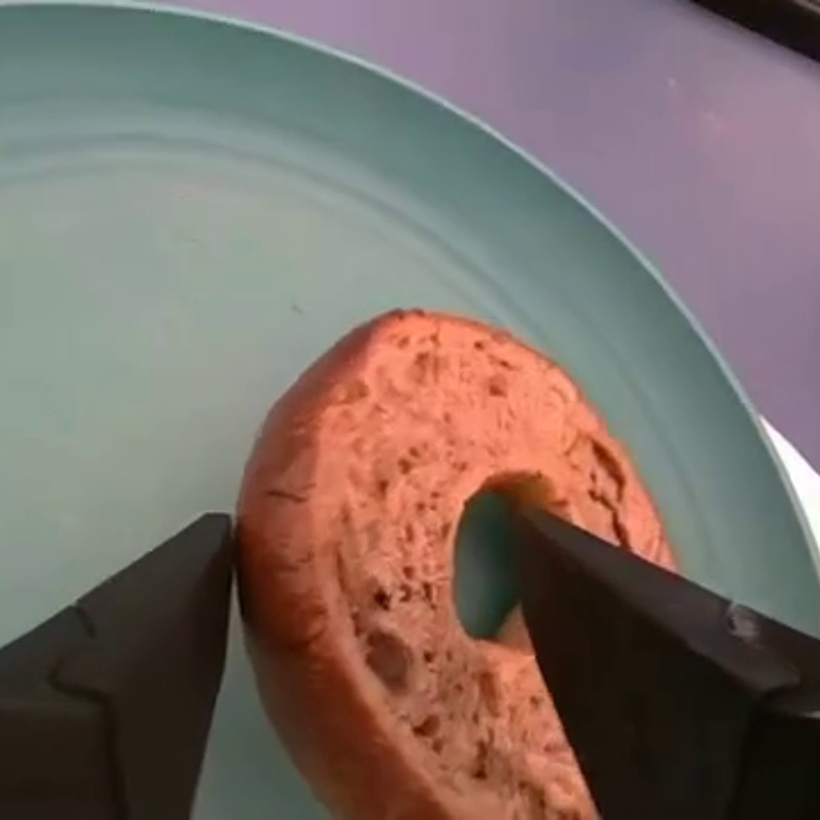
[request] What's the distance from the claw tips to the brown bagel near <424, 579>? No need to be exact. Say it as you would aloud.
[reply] one centimetre
